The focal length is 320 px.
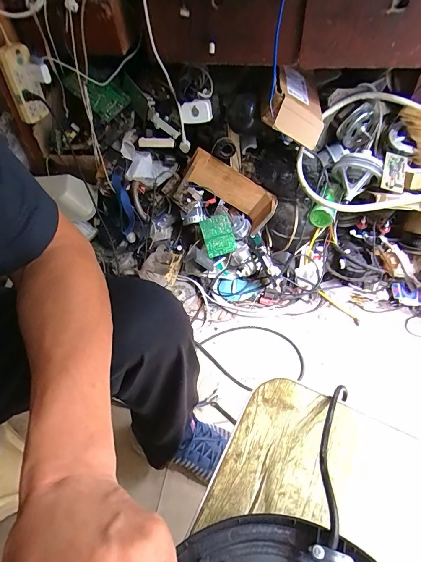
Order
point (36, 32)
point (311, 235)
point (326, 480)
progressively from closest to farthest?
point (326, 480) < point (36, 32) < point (311, 235)

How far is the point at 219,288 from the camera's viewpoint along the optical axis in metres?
1.067

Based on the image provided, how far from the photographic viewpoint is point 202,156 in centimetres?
99.2

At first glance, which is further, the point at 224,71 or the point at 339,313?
the point at 339,313

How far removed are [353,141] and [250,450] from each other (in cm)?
100.8

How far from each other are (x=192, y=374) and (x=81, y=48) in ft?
2.749

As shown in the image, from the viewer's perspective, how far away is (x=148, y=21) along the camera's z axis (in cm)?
79.7

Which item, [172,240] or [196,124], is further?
[172,240]

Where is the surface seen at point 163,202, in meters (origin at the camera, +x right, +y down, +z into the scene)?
(-0.161, -0.267, 1.106)

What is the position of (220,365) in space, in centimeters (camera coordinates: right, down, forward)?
(2.8, 23.1, 88.9)

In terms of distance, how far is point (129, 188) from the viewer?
100.2 centimetres

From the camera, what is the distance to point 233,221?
1.075m

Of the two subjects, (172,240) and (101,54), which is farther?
(172,240)

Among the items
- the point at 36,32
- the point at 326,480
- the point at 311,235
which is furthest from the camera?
the point at 311,235

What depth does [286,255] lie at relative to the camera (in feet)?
3.533

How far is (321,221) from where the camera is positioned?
1.000 metres

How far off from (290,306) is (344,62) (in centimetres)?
65.7

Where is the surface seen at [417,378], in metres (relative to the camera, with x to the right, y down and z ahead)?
(0.564, 0.264, 0.880)

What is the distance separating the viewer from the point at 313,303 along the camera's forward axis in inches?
40.21

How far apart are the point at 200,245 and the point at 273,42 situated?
1.839ft

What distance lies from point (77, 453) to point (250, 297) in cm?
83.8

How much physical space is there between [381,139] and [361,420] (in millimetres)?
986

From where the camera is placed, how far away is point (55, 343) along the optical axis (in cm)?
27.3
